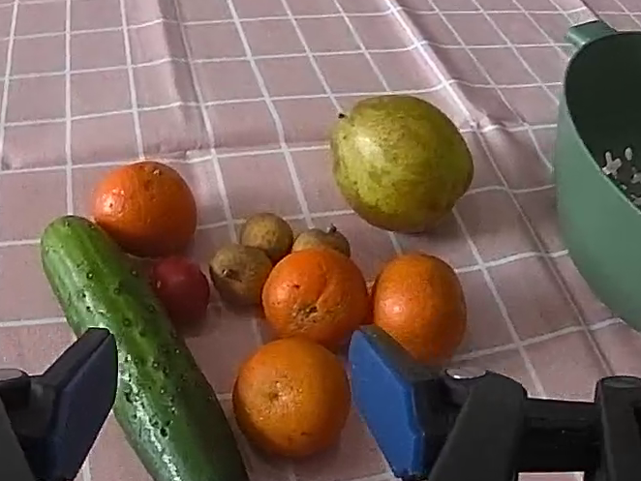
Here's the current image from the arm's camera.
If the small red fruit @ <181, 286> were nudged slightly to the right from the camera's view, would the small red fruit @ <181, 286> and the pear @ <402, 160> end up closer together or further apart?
closer together
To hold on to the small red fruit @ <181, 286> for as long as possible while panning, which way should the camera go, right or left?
left
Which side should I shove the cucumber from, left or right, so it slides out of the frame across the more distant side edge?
left
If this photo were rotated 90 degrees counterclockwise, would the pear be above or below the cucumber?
above
